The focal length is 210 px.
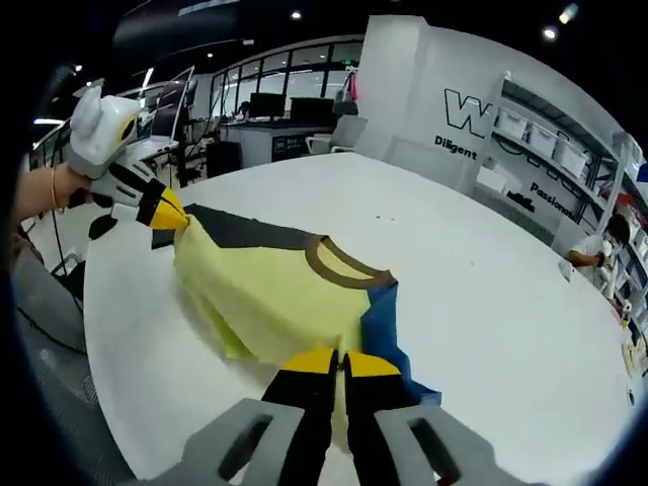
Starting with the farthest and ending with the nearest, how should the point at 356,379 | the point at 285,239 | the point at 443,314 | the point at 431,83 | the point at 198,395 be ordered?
the point at 431,83
the point at 285,239
the point at 443,314
the point at 198,395
the point at 356,379

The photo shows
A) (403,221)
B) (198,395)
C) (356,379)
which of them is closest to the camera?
(356,379)

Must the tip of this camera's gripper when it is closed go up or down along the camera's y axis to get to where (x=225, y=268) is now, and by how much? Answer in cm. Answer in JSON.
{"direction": "up", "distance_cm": 4.1}

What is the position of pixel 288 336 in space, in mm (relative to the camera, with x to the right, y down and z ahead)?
(-37, 64, 152)

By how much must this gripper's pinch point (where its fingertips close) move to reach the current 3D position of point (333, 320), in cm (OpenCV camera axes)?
(-1.5, 2.1, 10.9)

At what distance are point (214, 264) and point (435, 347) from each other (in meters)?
0.261

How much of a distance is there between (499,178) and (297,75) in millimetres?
3883

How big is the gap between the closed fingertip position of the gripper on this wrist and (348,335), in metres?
0.103

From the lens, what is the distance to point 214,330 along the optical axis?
0.641 ft

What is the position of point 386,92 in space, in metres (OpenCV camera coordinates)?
(0.581, -1.885, 1.931)

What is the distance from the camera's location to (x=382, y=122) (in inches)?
85.15

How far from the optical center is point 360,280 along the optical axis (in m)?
0.292

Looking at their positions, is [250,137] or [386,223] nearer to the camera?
[386,223]

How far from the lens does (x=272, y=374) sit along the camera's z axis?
0.175 metres

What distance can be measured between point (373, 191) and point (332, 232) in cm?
27.2

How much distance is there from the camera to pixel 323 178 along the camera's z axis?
62.7 cm

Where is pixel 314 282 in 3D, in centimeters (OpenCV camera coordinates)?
(-2.9, 3.9, 27.9)

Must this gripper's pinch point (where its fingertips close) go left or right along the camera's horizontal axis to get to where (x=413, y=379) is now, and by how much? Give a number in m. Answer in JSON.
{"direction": "right", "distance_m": 0.071}

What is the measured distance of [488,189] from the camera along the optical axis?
1474 mm

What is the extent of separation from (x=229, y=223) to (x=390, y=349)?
1.119 feet

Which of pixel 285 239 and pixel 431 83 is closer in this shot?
pixel 285 239

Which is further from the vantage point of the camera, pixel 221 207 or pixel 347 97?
pixel 347 97

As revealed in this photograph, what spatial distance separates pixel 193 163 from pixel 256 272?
3992mm

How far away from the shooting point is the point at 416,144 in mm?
992

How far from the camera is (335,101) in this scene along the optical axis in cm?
212.8

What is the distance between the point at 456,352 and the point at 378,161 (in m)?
0.950

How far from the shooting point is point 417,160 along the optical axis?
1.020 m
